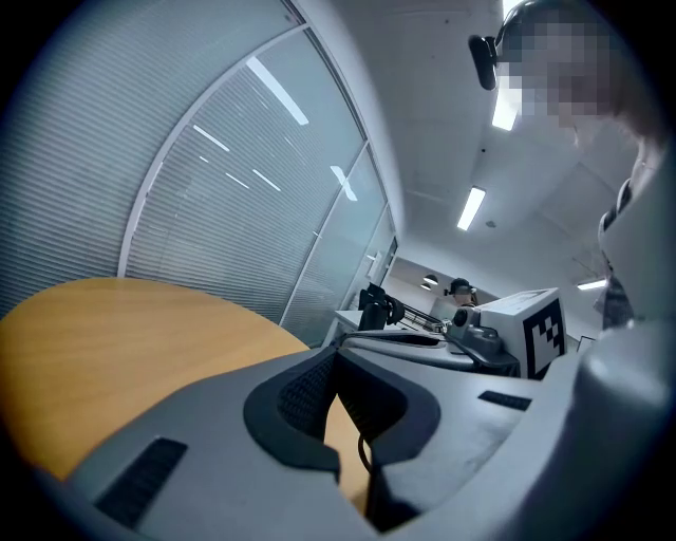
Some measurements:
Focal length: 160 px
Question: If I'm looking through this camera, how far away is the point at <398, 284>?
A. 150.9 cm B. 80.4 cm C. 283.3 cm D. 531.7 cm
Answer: D

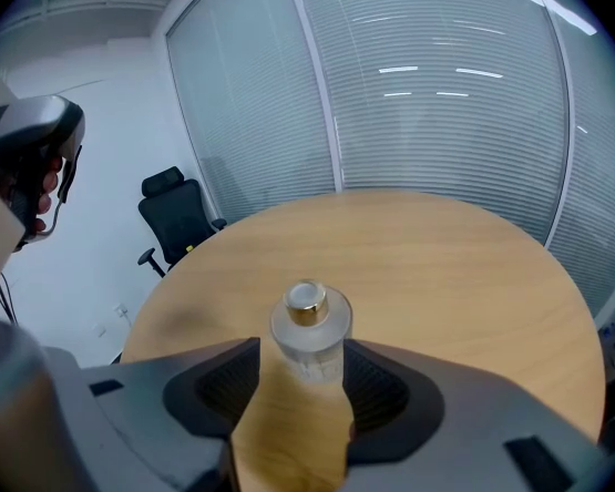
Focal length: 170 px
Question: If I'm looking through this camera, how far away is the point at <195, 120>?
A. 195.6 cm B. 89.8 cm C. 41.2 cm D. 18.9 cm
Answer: B

